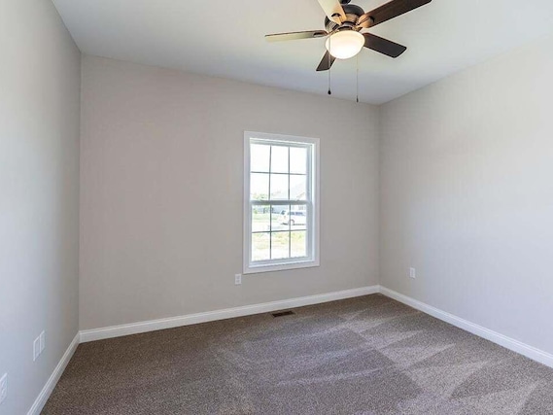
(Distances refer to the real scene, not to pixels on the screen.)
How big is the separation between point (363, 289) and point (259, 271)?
158 centimetres

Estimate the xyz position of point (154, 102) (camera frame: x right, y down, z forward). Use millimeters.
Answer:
(-1221, -1051, 3065)

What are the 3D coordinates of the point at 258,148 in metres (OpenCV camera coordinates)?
(-0.22, -0.71, 3.60)

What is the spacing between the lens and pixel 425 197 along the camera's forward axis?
11.5ft

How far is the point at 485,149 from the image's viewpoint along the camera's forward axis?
2.80 m

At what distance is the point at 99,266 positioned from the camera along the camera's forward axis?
2.90 meters

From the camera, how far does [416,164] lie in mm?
3605

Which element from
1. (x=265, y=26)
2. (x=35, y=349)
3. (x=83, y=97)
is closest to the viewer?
(x=35, y=349)

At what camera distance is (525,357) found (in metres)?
2.46

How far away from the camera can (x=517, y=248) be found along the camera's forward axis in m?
2.55

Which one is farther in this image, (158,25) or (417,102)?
(417,102)

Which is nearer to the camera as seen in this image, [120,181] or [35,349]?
[35,349]

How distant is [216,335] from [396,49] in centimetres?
287

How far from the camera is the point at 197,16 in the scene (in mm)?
2229

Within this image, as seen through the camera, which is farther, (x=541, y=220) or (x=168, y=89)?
(x=168, y=89)

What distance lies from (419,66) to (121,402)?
374 centimetres

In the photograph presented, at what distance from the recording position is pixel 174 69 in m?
3.12

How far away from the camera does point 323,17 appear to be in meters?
2.20

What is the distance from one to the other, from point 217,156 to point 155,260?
1.25 meters

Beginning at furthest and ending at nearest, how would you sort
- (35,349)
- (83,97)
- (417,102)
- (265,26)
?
1. (417,102)
2. (83,97)
3. (265,26)
4. (35,349)

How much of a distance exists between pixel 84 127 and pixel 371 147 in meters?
3.38

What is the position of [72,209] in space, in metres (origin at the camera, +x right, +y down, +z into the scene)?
(-1.73, 0.02, 2.64)

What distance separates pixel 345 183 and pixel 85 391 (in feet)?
11.0
